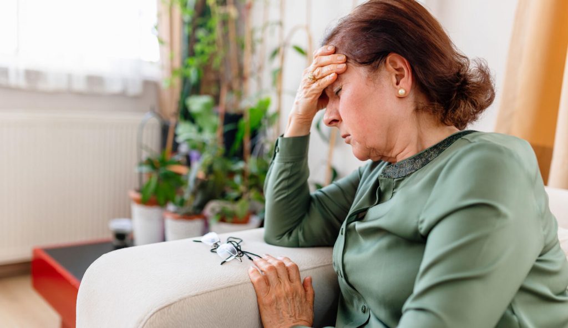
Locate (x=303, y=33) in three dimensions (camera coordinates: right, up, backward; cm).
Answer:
(10, 67, -247)

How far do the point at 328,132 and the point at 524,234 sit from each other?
1.67 meters

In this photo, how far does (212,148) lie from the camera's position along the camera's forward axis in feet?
7.82

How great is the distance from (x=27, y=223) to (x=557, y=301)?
2.47 m

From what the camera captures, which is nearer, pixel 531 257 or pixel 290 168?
pixel 531 257

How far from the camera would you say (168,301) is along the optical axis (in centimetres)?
82

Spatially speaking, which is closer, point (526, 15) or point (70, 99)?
point (526, 15)

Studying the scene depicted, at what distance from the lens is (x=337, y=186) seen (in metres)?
1.21

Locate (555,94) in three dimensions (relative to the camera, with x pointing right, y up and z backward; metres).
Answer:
(0.76, 0.20, -1.36)

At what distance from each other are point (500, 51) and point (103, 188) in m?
2.15

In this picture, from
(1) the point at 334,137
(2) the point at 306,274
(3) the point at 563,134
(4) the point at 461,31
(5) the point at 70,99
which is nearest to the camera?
(2) the point at 306,274

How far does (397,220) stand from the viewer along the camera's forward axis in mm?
812

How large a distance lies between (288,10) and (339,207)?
5.54ft

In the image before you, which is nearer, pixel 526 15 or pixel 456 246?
pixel 456 246

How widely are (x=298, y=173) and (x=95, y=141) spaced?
1824 millimetres

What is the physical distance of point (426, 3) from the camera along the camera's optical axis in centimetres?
180

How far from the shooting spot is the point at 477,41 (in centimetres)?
161

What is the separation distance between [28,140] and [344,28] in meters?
2.08

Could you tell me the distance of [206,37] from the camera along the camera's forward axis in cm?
268

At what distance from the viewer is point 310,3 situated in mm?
2426

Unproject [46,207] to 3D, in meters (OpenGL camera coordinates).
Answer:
(-1.26, -0.23, -2.56)

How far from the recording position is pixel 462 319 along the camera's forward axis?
24.5 inches

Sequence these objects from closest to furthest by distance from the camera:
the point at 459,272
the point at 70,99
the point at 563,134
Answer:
the point at 459,272
the point at 563,134
the point at 70,99
